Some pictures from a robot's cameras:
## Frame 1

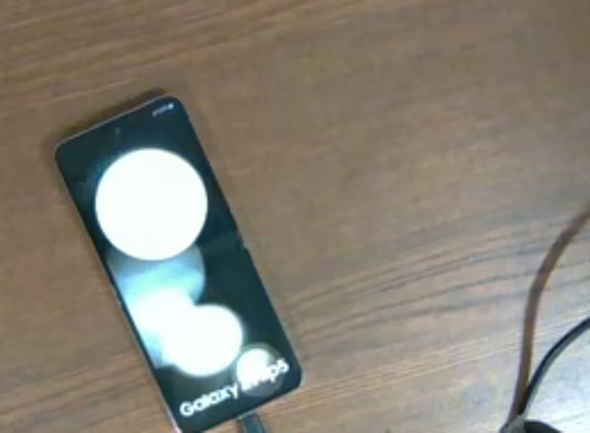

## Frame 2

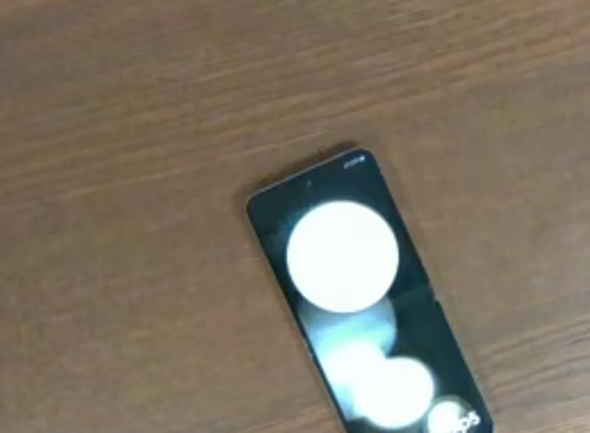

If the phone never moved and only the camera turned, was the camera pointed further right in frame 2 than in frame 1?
No.
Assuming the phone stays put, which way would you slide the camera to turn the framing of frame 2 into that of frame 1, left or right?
Right.
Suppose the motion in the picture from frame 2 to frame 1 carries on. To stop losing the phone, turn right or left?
Left.
